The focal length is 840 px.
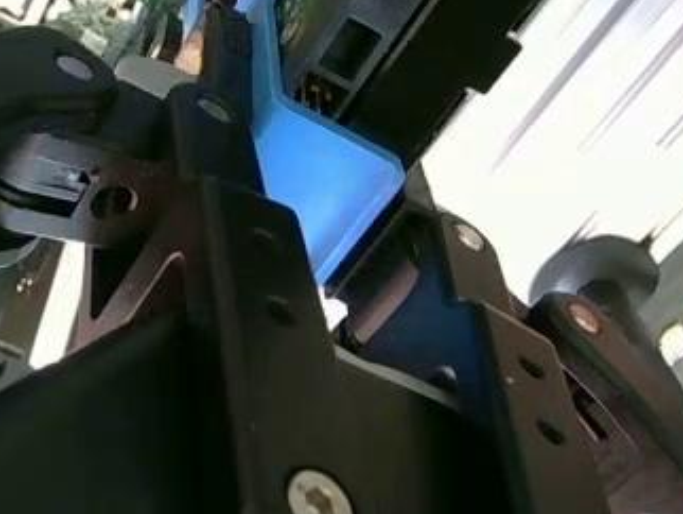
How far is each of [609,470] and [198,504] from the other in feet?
0.205

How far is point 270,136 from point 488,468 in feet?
0.199

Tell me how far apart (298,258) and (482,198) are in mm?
438

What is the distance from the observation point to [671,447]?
10.7 centimetres

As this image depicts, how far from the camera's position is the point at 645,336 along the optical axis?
1.707 ft

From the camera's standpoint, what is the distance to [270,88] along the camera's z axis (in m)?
0.129

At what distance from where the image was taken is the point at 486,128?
1.606ft

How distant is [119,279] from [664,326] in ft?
5.910

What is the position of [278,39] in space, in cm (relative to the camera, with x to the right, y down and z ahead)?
(-1.1, -3.9, 14.7)

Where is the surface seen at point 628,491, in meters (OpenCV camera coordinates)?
(0.034, 0.028, 0.109)

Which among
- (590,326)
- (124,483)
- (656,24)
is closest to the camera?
(124,483)

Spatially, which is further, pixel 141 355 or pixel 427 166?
pixel 427 166

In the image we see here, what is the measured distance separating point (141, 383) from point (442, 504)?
0.031 metres

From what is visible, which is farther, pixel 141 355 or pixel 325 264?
pixel 325 264

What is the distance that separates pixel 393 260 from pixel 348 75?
0.030 metres

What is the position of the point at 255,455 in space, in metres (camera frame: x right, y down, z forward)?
(-0.007, 0.015, 0.066)

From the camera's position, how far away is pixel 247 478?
2.53 inches

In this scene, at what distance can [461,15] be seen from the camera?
0.126m

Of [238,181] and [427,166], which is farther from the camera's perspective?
[427,166]

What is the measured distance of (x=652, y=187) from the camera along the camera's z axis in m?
0.528

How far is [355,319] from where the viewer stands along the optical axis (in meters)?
0.134

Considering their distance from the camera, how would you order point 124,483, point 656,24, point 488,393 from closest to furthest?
point 124,483 → point 488,393 → point 656,24

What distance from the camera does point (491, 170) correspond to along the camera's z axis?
507 millimetres
